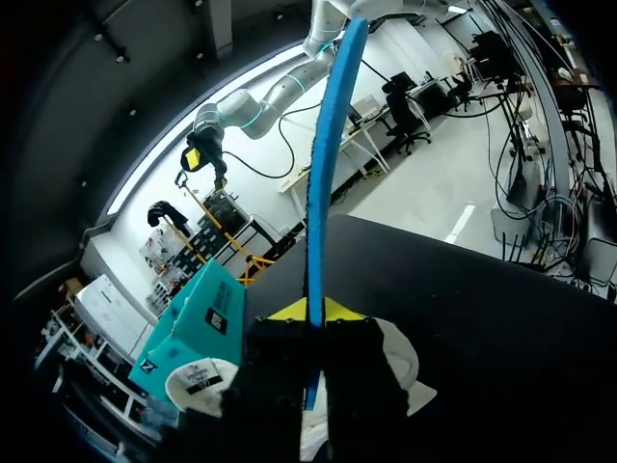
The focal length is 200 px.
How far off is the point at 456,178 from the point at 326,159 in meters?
2.012

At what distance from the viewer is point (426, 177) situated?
1.942 m

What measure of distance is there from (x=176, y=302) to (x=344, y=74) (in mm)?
816

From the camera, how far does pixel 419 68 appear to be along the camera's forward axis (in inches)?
119.41

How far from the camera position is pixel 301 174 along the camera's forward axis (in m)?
2.796

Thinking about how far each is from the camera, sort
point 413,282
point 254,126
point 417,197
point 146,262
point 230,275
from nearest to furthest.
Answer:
point 413,282
point 254,126
point 230,275
point 417,197
point 146,262

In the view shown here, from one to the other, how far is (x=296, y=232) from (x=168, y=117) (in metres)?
2.795

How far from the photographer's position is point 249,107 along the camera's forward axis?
51.9 cm

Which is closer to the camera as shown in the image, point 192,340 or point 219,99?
point 192,340

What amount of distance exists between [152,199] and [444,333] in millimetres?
3695

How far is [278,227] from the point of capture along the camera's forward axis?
10.474ft

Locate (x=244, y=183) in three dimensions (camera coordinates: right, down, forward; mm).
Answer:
(-1071, -619, 2885)

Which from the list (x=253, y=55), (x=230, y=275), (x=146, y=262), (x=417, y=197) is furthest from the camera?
(x=146, y=262)

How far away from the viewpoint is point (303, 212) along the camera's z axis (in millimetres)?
3278

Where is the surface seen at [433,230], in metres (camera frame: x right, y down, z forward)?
(0.878, 0.039, 1.335)

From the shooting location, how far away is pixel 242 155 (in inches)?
110.22

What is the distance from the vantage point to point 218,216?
8.157ft

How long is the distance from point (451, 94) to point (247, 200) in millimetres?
4226

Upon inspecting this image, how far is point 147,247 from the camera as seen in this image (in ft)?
8.521

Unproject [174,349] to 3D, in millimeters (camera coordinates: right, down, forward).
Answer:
(-240, 211, 231)

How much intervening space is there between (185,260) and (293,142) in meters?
2.422

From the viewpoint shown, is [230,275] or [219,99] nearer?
[230,275]

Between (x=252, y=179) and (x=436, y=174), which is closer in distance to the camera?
(x=436, y=174)
